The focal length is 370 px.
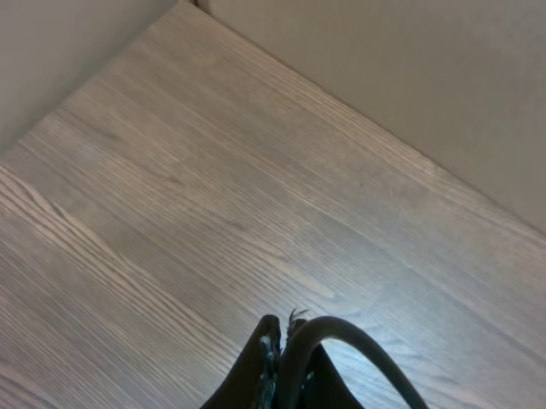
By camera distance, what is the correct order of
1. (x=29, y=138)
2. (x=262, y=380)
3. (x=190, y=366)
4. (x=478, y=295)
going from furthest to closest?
(x=29, y=138) > (x=478, y=295) > (x=190, y=366) > (x=262, y=380)

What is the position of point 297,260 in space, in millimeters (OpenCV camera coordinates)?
(33, 74, 489)

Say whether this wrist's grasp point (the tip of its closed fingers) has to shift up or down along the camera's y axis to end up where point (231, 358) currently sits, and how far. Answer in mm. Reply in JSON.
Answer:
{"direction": "down", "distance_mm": 151}

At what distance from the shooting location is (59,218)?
1.598ft

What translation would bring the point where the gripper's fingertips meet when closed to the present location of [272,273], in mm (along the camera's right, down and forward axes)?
(-3, 55, 386)

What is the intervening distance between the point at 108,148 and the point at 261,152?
8.36 inches

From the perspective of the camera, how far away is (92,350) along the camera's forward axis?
0.439 m

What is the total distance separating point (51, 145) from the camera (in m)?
0.519

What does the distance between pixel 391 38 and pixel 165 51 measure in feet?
1.132

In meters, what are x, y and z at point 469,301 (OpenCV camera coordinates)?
(0.266, 0.132, 0.486)

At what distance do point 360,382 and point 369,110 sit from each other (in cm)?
38.1

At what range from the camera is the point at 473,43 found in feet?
1.252

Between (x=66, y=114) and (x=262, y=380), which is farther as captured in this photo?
(x=66, y=114)

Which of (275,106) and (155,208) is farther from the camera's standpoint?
(275,106)

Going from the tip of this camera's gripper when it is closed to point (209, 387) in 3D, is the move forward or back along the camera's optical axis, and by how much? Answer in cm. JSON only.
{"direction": "forward", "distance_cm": 33.8}

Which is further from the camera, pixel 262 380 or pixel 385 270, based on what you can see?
pixel 385 270

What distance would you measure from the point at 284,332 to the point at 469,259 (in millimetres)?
277

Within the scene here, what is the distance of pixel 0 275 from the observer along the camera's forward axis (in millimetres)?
461

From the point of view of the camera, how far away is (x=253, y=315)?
1.518 ft

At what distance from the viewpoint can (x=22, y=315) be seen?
0.447 metres

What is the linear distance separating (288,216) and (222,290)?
13.1 centimetres

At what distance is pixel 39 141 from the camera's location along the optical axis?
0.520 meters

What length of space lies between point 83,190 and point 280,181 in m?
0.264

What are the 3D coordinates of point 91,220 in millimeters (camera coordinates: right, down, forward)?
(-235, 21, 489)

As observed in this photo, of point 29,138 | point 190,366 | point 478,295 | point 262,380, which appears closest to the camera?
point 262,380

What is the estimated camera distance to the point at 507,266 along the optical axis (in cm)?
50.6

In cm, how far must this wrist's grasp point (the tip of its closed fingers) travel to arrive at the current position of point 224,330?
38.5
